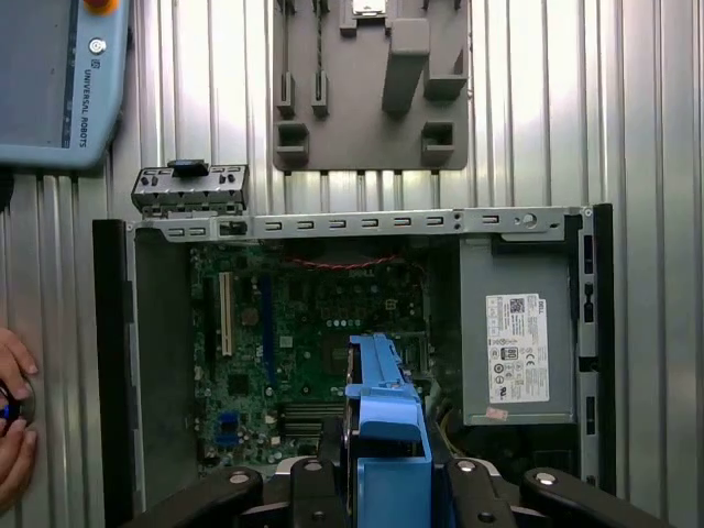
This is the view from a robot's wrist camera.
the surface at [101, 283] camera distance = 30.2 cm
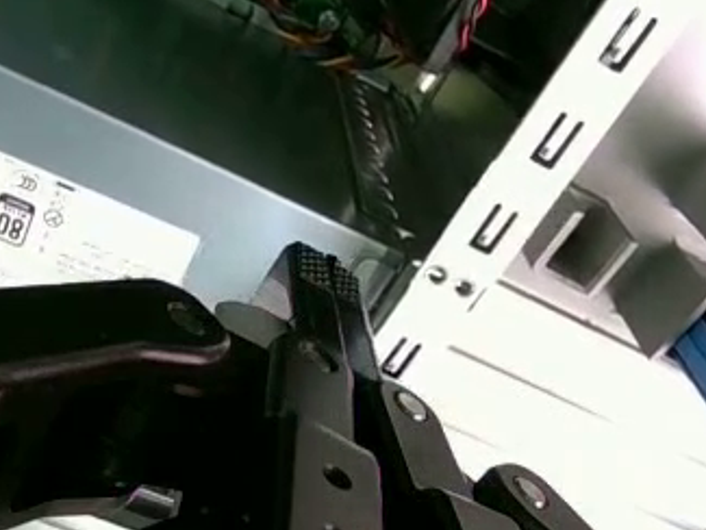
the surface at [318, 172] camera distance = 22.5 cm
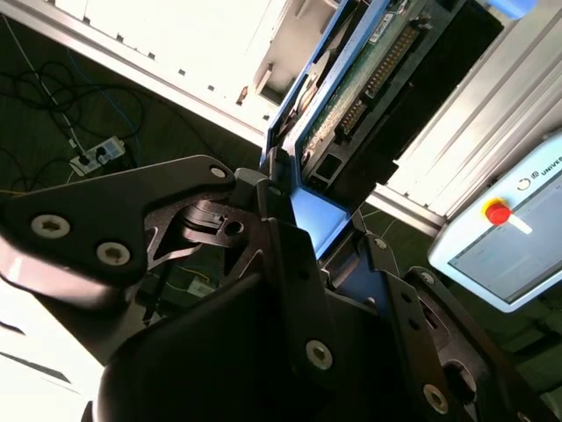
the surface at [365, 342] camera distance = 8.4 cm
